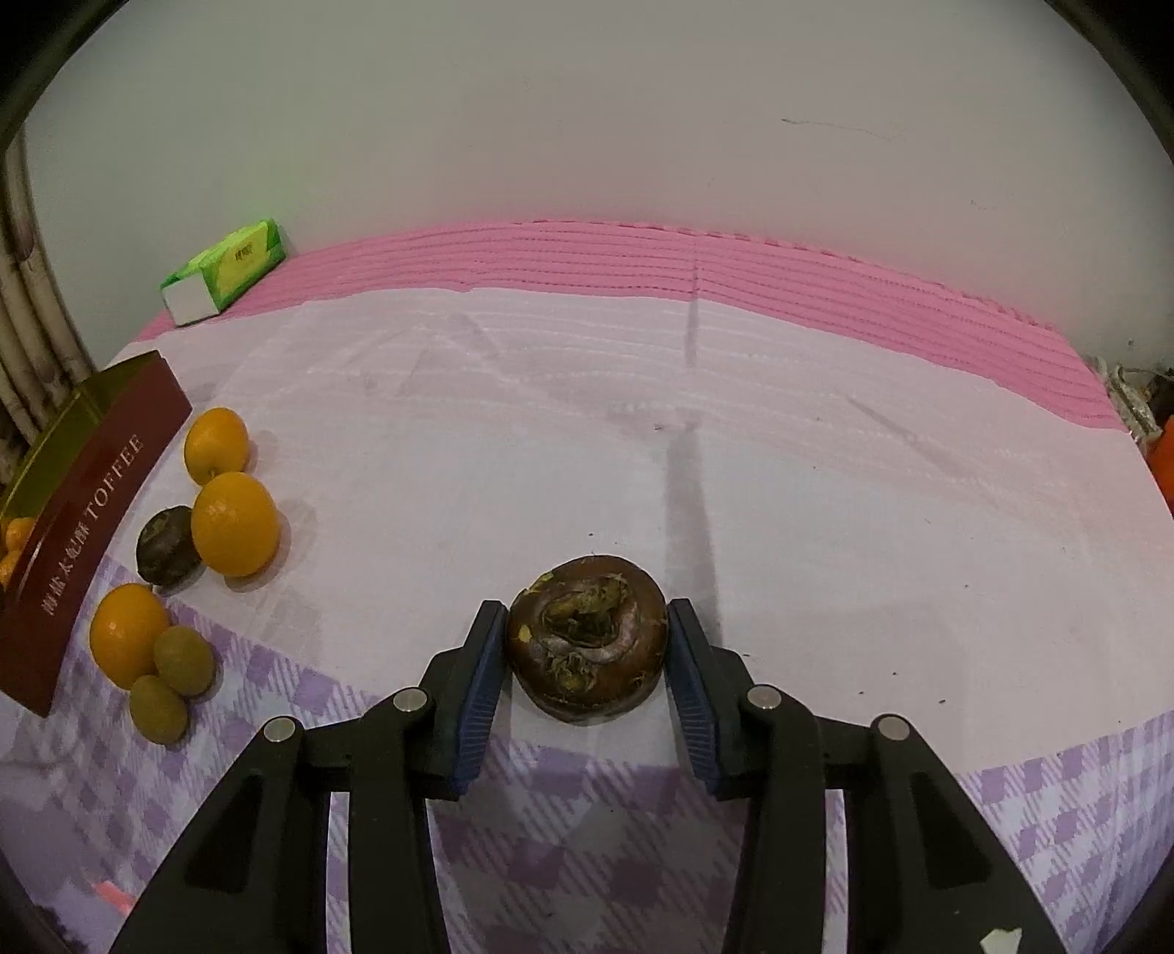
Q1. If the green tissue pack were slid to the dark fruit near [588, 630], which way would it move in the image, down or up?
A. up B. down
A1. B

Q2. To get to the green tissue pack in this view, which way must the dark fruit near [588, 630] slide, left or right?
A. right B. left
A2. B

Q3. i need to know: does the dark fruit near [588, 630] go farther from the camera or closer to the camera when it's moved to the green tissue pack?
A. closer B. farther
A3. B

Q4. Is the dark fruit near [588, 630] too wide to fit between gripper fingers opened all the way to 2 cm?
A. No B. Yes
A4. B

